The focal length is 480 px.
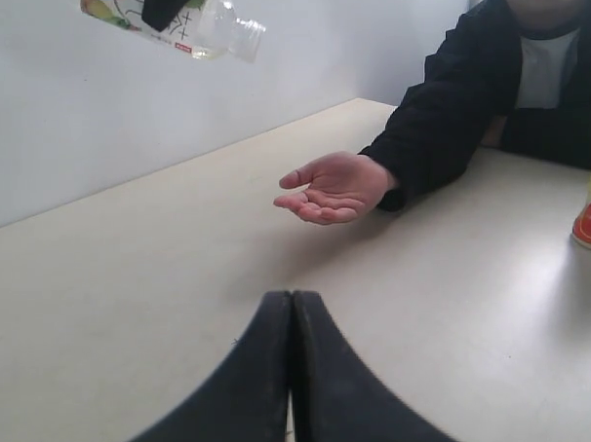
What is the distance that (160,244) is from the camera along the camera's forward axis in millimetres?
602

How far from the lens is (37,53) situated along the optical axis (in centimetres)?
59.9

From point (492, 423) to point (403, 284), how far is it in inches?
6.68

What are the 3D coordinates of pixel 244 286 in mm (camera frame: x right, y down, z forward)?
(-56, 72, 526)

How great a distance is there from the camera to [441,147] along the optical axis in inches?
26.01

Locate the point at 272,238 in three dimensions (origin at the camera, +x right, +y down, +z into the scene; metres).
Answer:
(-0.029, 0.021, 0.607)

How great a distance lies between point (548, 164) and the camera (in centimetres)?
76.9

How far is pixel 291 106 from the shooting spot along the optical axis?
37.77 inches

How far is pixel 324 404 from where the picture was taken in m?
0.072

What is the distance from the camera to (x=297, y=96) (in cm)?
96.3

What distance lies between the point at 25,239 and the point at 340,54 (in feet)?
2.295

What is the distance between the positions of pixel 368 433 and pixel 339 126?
916mm

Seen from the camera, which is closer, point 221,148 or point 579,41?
point 579,41

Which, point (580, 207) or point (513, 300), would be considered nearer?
point (513, 300)

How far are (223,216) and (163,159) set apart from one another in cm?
20.6

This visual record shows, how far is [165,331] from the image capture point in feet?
1.546

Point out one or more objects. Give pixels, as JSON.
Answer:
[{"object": "clear bottle", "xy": [200, 24]}]

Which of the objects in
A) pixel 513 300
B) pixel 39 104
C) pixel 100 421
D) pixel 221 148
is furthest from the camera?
pixel 221 148
